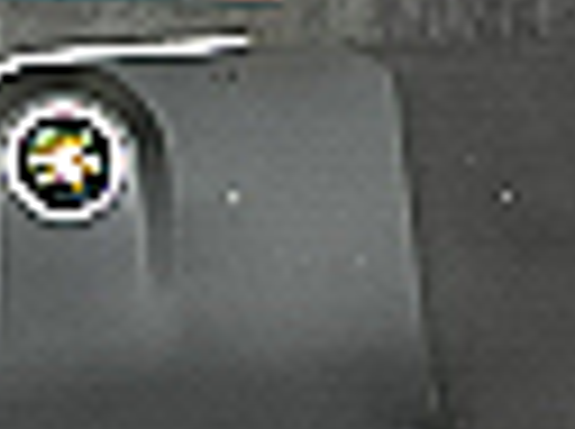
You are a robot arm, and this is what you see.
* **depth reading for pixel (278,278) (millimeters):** 402
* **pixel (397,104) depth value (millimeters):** 440
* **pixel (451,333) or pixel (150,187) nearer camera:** pixel (150,187)
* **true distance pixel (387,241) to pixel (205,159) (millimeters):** 102
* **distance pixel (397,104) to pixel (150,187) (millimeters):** 140
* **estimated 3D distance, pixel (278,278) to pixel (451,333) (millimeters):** 115
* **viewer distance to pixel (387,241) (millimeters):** 424
